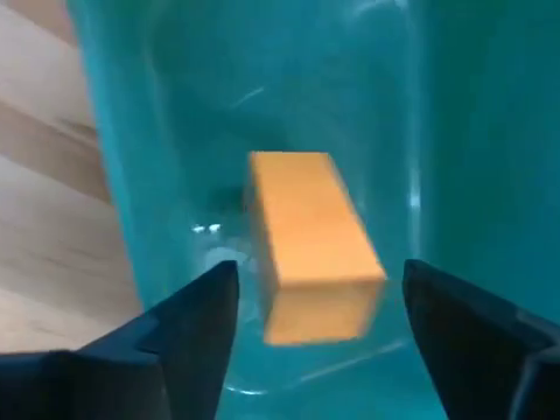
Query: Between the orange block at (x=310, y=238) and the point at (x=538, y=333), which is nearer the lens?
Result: In the comparison between the point at (x=538, y=333) and the orange block at (x=310, y=238), the closer to the camera is the point at (x=538, y=333).
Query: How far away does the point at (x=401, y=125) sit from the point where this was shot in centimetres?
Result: The point at (x=401, y=125) has a depth from the camera of 17.6 cm.
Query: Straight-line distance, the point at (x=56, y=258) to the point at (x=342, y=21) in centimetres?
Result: Between the point at (x=56, y=258) and the point at (x=342, y=21), the distance is 14.8 cm.
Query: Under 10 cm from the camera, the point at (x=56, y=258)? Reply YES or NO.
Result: NO
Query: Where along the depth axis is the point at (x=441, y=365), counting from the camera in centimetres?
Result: Along the camera's viewing axis, the point at (x=441, y=365) is 8.4 cm out.
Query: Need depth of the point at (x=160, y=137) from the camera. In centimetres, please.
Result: Relative to the camera, the point at (x=160, y=137) sits at a depth of 14.6 cm.
